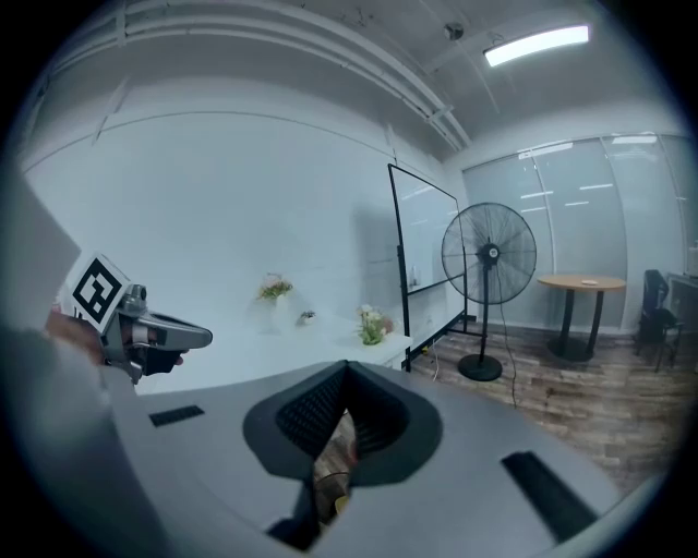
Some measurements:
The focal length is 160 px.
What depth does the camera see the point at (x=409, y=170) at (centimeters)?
From the viewpoint of this photo, the point at (x=409, y=170) is 164.5 cm away.

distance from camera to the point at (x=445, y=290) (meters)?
The range from the camera to the point at (x=445, y=290) is 2.063 m.

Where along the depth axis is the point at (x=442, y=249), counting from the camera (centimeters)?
The camera is separated from the point at (x=442, y=249) by 124.1 cm.

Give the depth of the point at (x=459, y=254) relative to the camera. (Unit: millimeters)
The camera sees the point at (x=459, y=254) at a depth of 1194 mm.

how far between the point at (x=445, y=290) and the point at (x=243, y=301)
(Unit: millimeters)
A string stretched from the point at (x=445, y=290) to the point at (x=243, y=301) would measure 2238 mm.

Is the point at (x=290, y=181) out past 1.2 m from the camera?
No.

